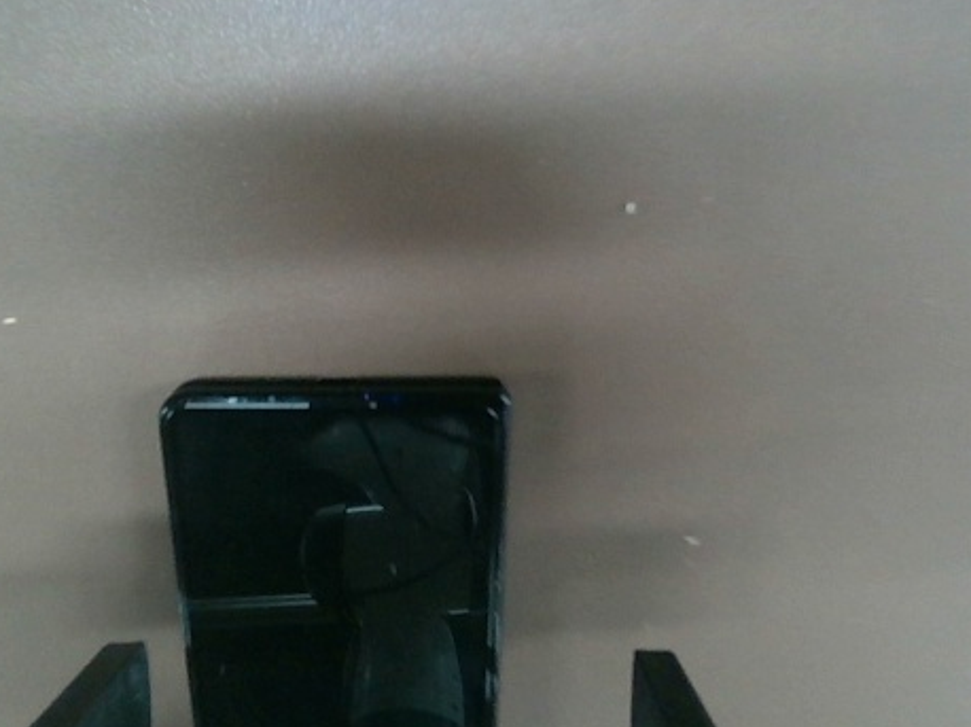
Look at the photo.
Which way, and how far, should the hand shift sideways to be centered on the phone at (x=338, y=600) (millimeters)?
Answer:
Left 14 mm.
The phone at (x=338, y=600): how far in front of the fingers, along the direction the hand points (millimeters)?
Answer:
15 mm.
